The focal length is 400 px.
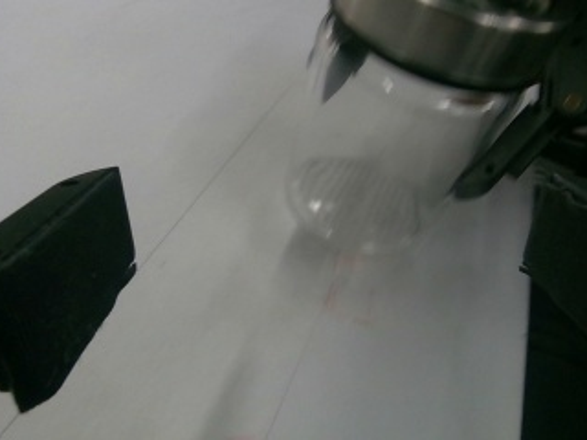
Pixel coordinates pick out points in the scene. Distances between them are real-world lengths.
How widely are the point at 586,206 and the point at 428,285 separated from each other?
0.536 feet

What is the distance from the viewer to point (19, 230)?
62mm

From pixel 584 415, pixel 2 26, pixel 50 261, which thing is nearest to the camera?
pixel 50 261

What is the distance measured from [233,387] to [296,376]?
0.03 metres

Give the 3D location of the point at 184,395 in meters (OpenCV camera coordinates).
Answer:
(-0.047, 0.075, 0.171)

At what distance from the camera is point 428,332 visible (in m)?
0.21

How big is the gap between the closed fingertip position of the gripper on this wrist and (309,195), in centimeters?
13.5

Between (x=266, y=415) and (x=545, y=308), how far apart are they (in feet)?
0.56

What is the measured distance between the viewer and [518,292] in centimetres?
23.4

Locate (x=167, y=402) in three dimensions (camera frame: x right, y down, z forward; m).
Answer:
(-0.053, 0.077, 0.168)

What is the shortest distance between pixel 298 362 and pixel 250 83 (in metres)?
0.21

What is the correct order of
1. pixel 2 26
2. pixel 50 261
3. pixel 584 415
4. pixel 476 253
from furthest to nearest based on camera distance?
pixel 2 26 → pixel 476 253 → pixel 584 415 → pixel 50 261

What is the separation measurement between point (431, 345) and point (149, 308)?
14.3cm

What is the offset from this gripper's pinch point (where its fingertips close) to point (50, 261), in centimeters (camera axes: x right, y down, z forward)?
(-4.6, 1.1, -4.4)

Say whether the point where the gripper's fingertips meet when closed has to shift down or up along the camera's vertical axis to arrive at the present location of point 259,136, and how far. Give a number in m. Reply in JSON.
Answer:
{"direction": "up", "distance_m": 0.053}

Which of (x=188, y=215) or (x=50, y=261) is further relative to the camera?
(x=188, y=215)

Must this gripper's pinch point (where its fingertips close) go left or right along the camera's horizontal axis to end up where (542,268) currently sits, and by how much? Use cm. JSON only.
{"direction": "right", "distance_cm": 4.4}

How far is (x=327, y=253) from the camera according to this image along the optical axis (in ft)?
0.74

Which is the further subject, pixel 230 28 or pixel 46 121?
pixel 230 28

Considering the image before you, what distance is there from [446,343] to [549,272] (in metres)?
0.14

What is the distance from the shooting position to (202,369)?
178 mm

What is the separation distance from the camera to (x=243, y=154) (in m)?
0.26

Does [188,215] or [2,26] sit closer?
[188,215]

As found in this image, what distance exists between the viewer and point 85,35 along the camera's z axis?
1.005ft

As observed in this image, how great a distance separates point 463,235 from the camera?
254 mm

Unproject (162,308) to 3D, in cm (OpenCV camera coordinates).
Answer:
(-6.3, 4.3, 19.2)

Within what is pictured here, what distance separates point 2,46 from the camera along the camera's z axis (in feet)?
0.93
